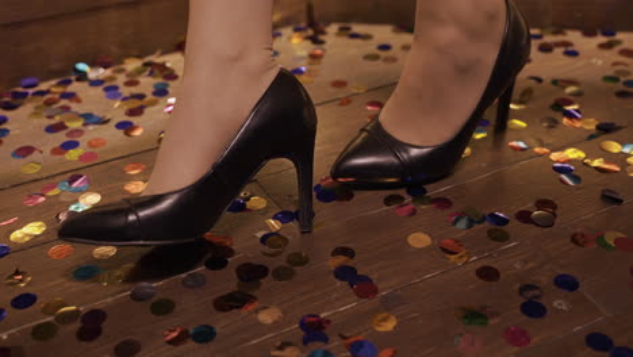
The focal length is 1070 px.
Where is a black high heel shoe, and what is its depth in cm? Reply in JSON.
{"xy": [218, 184], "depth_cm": 87.5}
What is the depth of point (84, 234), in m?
0.829
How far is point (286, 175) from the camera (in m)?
1.027
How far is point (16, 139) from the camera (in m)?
1.123
